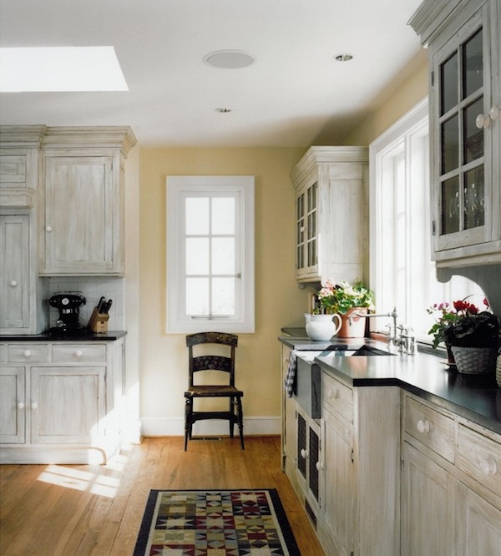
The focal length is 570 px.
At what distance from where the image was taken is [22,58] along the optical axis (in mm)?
3723

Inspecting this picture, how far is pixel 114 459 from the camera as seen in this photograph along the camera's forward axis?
14.3ft

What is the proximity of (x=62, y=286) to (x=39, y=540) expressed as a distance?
240cm

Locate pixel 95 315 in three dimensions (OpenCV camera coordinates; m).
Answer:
(-1.26, 0.30, 4.67)

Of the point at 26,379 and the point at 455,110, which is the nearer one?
the point at 455,110

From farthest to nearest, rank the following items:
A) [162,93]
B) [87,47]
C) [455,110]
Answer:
[162,93] → [87,47] → [455,110]

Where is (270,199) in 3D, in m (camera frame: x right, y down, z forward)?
(0.18, -0.71, 5.15)

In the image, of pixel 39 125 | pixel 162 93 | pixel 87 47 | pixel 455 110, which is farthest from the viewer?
pixel 39 125

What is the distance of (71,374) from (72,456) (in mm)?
604

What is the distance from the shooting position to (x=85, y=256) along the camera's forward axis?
14.9ft

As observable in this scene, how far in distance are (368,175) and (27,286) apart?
9.04 ft

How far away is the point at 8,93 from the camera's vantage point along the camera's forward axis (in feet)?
12.2

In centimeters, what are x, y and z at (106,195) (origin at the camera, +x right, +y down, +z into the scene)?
(-114, -65, 455)

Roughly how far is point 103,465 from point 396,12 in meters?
3.52

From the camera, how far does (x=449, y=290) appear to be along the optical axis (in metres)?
3.03

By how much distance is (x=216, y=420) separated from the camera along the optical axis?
16.5ft

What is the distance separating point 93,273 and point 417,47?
286 centimetres

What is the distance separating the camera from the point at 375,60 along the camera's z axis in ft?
10.5

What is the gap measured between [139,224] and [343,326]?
82.1 inches

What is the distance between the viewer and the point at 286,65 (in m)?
3.28

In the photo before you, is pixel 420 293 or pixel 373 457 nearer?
pixel 373 457

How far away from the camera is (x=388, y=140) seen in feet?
12.3
